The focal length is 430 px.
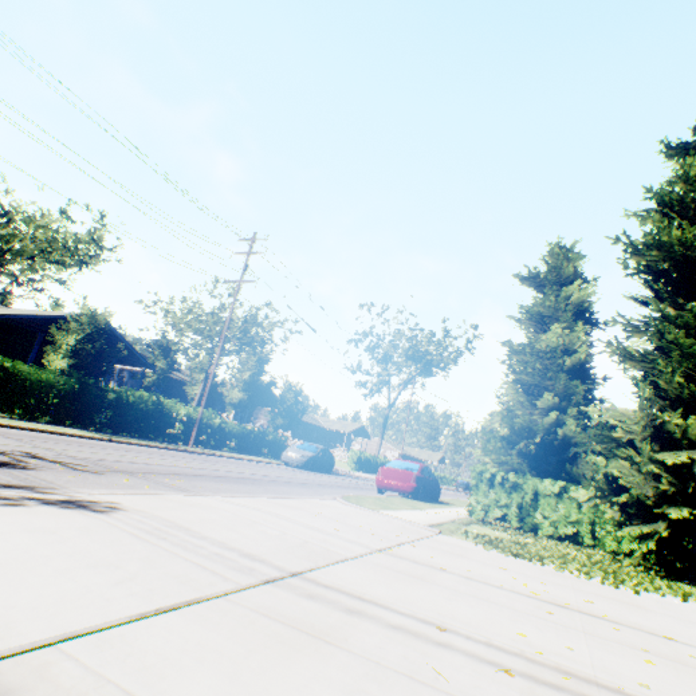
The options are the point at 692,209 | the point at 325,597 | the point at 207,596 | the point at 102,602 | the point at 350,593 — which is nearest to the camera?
the point at 102,602

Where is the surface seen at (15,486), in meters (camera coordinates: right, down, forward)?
(-3.98, 1.66, 5.26)

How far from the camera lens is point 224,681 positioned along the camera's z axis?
2.12 m

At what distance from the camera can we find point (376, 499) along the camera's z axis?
13689 millimetres

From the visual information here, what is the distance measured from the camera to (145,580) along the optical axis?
10.4 feet

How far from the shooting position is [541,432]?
16386 mm

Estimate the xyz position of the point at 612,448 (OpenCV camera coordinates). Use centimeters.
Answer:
(705, 269, 1131)

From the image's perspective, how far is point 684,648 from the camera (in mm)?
4377

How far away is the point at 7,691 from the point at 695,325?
42.7ft

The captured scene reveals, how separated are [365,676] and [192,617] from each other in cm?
113

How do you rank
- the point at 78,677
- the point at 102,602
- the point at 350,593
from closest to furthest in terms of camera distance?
the point at 78,677
the point at 102,602
the point at 350,593

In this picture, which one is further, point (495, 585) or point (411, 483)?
point (411, 483)

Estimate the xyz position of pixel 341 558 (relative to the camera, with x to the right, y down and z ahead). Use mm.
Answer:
(-72, 2494, 5110)

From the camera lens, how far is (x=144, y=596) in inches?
114

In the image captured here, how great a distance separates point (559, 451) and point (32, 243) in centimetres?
2369

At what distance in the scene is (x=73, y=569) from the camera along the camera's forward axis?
3.04 m

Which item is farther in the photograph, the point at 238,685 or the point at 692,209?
the point at 692,209

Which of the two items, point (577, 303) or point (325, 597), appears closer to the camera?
point (325, 597)

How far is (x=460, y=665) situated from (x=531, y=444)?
14686mm

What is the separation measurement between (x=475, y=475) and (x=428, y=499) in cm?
598

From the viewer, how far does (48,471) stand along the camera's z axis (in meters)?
6.83

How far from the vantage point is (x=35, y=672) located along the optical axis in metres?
1.90

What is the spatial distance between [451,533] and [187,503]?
20.0 ft
